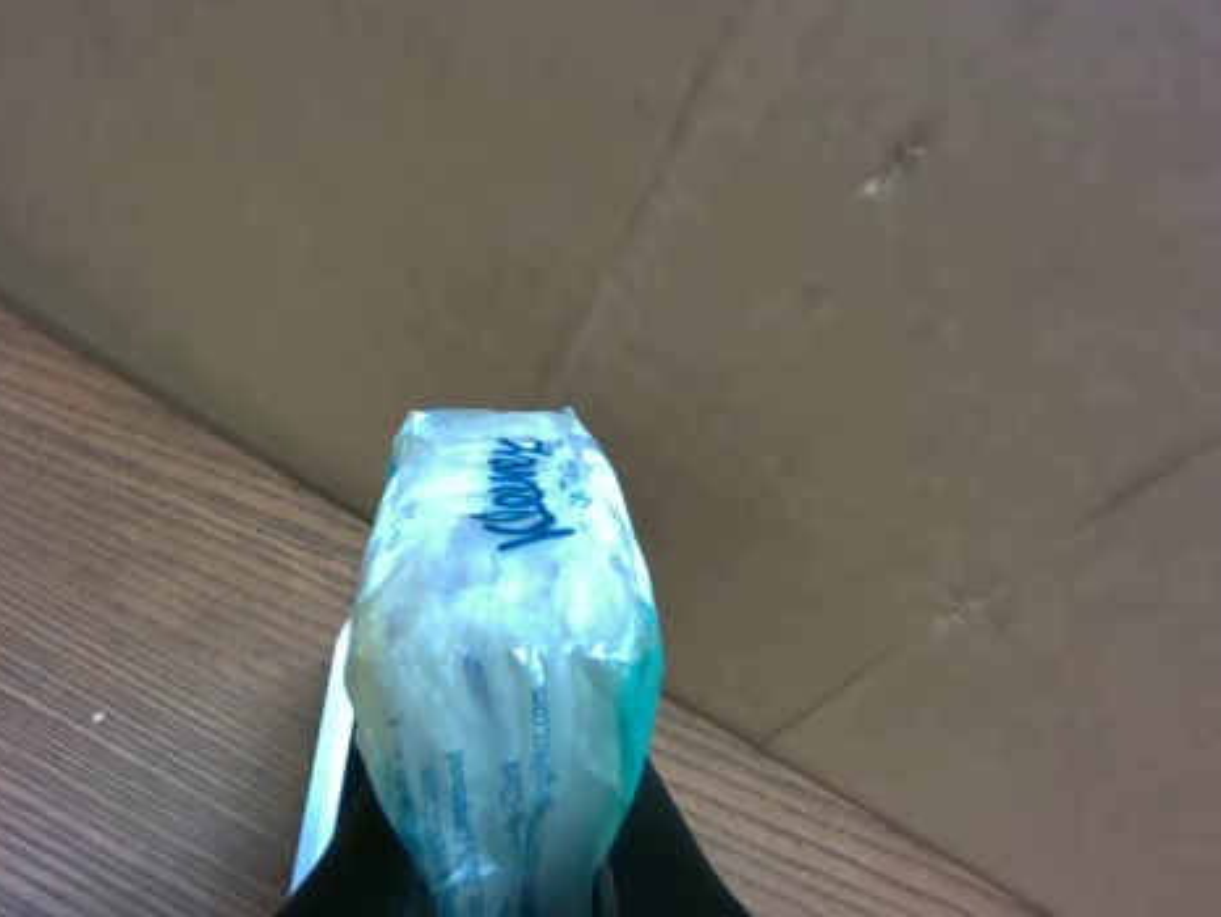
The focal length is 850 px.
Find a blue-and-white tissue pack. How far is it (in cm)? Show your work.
Location: (507, 630)
Opposite edges: (349, 662), (661, 662)
Size in pixels = 661 - 349 = 312 px
Real size: about 2.7 cm
Distance from the camera = focal length * real size / size in pixels = 850 * 2.7 / 312 = 7.4 cm
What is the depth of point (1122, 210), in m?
0.170
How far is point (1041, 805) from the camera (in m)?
0.300
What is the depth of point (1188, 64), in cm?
15.1
